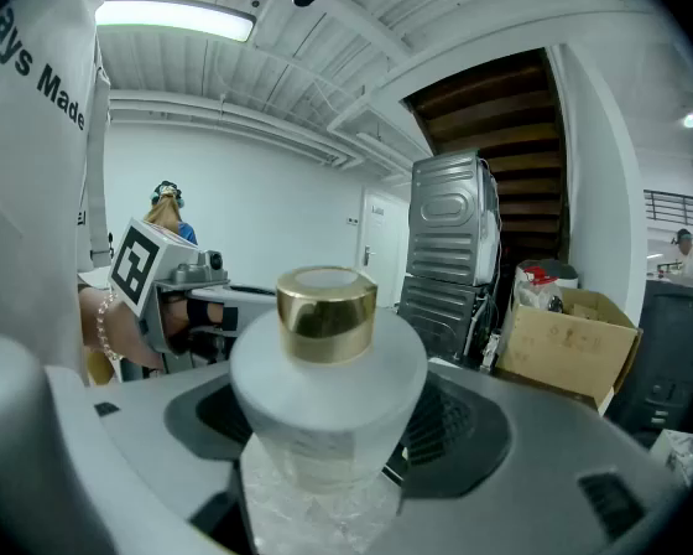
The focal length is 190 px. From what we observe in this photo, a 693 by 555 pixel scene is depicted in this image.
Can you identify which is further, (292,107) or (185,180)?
(292,107)

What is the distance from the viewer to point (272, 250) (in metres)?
2.16

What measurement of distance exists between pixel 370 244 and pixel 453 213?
2.12m

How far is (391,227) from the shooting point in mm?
3386

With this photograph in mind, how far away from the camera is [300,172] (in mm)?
2184

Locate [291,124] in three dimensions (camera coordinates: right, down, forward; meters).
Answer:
(-0.539, -1.562, 1.532)

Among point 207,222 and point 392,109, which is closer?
point 392,109

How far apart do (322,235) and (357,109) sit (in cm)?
159.1

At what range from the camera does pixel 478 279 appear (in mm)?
978

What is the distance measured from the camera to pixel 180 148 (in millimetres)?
1280

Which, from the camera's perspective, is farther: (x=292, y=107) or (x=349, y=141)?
(x=349, y=141)

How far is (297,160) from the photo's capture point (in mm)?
2124

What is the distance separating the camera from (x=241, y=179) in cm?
177.3

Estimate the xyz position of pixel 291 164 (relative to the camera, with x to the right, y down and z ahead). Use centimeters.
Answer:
(-68.4, -144.2, 208.9)

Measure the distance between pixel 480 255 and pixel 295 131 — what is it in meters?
2.02

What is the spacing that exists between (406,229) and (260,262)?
2.84 meters

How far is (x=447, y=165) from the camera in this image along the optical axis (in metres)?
1.03
